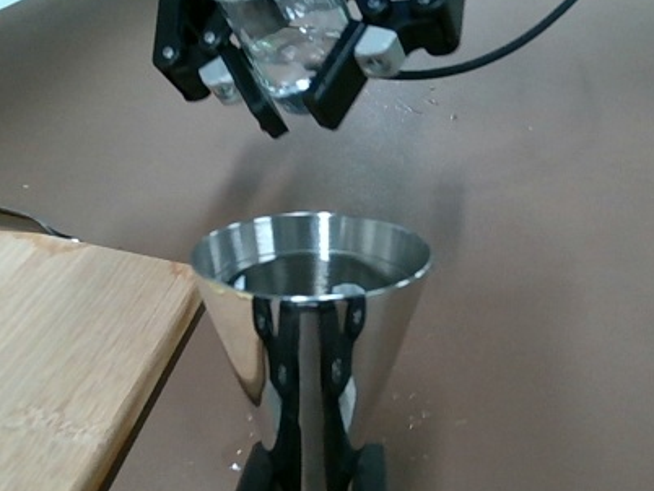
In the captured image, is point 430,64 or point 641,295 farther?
point 430,64

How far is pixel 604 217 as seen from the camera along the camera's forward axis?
1.255ft

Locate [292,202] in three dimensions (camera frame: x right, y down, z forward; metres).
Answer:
(-0.020, -0.025, 0.362)

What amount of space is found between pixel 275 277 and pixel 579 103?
455 mm

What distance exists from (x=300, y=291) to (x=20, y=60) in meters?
0.42

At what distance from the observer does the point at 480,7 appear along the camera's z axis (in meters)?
0.70

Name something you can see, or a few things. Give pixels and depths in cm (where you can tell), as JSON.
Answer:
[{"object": "jigger", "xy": [306, 308], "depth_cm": 10.4}, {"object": "glass cup", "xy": [283, 15]}]

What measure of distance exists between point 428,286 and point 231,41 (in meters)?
0.15

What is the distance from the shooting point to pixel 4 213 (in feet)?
1.06

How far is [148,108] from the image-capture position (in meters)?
0.43

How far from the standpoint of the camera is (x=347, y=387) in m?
0.11

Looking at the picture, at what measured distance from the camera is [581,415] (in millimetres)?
260

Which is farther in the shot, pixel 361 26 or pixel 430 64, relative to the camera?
pixel 430 64

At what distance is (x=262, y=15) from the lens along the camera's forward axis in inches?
8.91

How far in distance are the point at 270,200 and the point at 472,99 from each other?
8.80 inches

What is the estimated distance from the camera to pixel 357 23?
0.24m

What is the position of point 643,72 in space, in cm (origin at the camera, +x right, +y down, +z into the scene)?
(30.7, -16.8, 59.3)

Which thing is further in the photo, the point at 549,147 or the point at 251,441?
the point at 549,147
